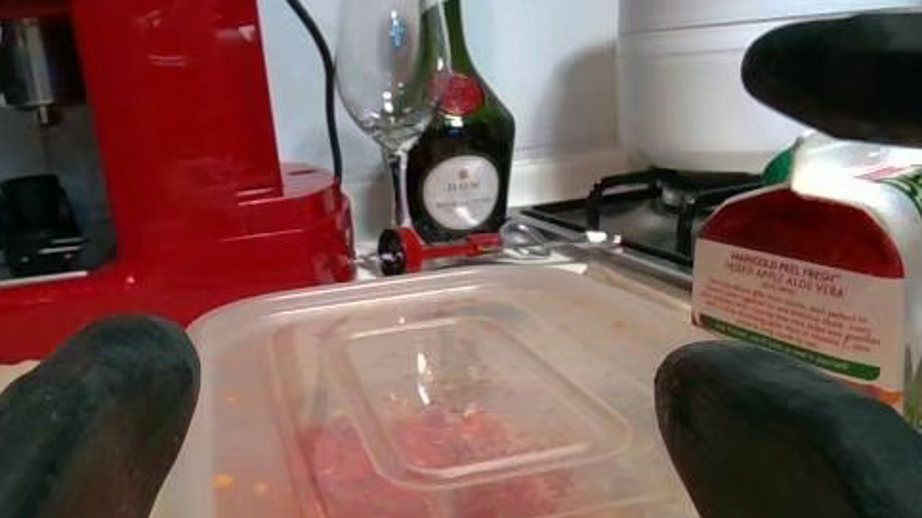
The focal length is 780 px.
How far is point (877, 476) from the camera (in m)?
0.064
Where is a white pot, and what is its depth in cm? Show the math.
Pixel: (690, 117)
Edge pixels: (703, 27), (715, 170)
Size in the image = sqrt((715 - 703)**2 + (170 - 27)**2) = 144 px
Real size ~ 9.3 cm
Depth = focal length * real size / size in the image = 780 * 9.3 / 144 = 50.4 cm
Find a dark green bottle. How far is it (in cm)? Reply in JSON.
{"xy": [461, 161], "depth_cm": 55.7}
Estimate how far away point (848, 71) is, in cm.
15.0
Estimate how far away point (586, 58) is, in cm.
69.6
